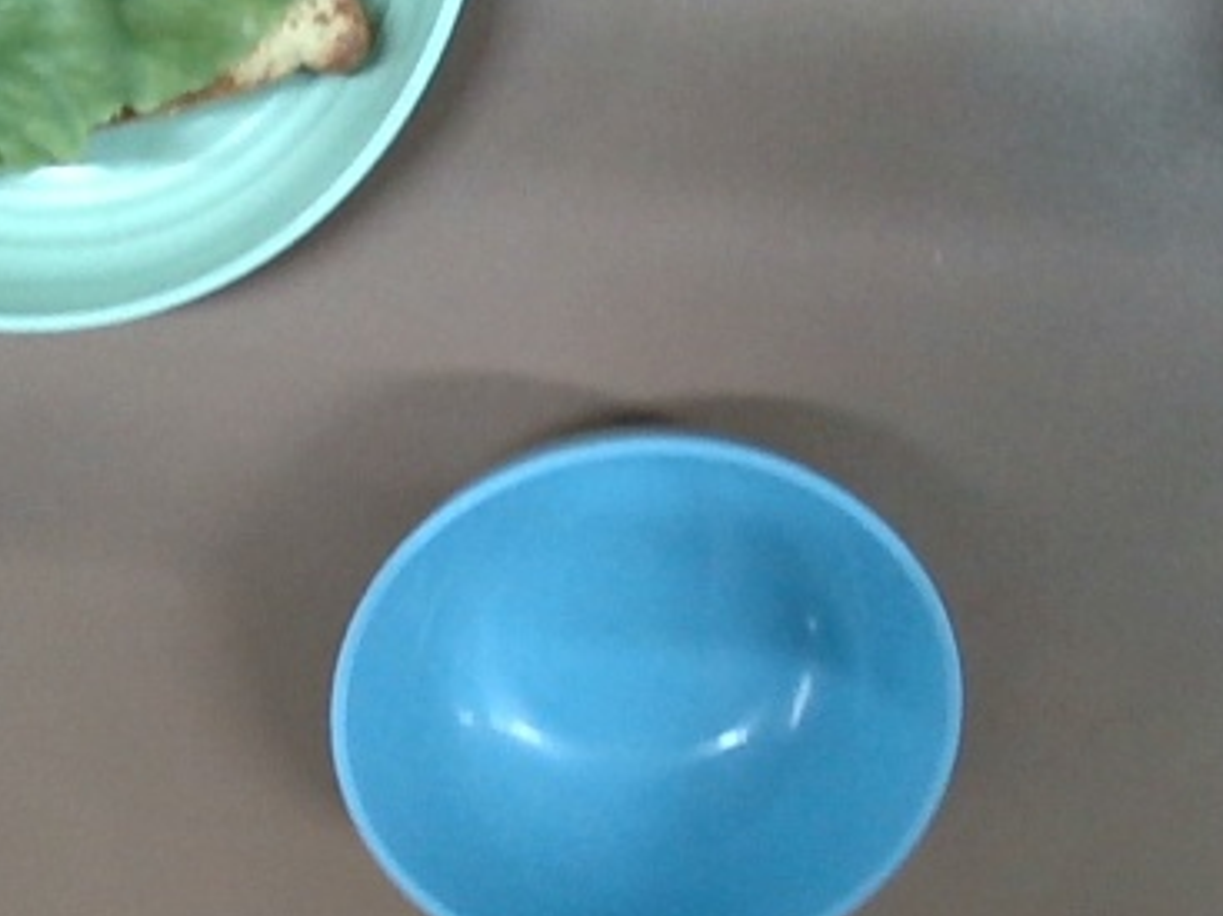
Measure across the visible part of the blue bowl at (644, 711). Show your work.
Physical size: about 13.4 cm
Edges: (334, 707), (958, 707)
Size in the image = 958 - 334 = 624 px
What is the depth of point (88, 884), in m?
0.366
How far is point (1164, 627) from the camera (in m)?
0.327
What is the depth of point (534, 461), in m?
0.254
